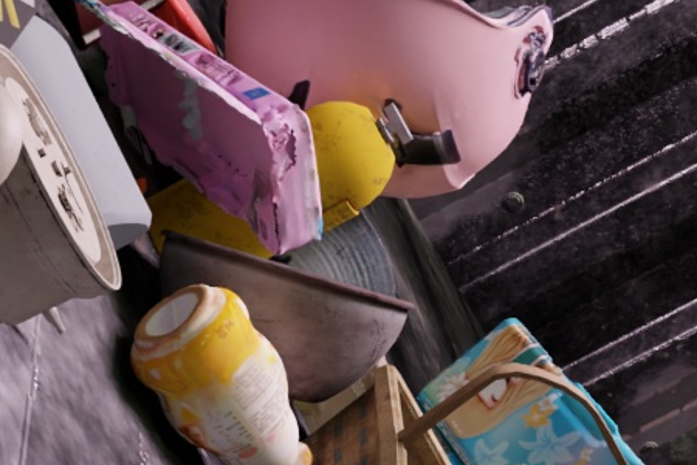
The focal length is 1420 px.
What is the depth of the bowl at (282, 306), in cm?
78.1
